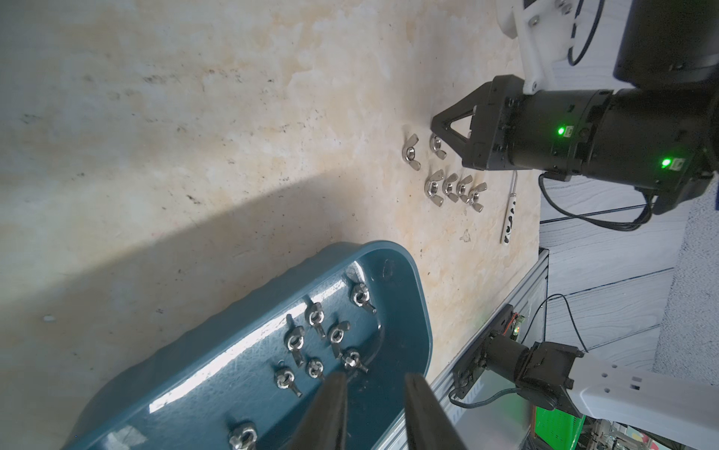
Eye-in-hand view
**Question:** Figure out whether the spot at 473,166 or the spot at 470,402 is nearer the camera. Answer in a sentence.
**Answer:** The spot at 473,166 is the nearer one.

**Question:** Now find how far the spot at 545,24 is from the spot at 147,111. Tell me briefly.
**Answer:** About 27.4 cm, straight-line.

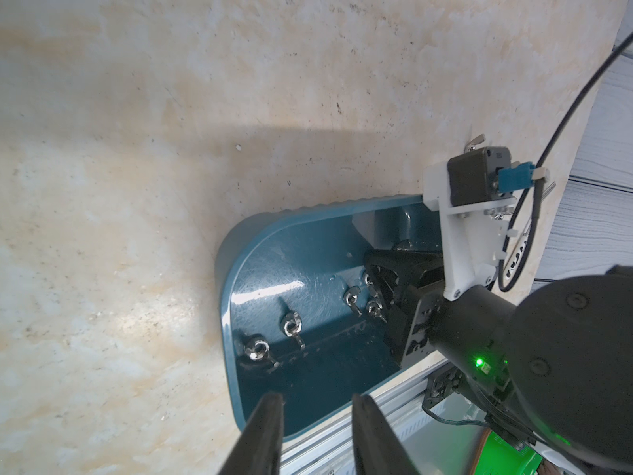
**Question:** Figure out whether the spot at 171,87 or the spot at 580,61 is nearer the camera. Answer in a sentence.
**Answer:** The spot at 171,87 is the nearer one.

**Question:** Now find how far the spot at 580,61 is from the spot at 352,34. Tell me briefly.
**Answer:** About 46.3 cm, straight-line.

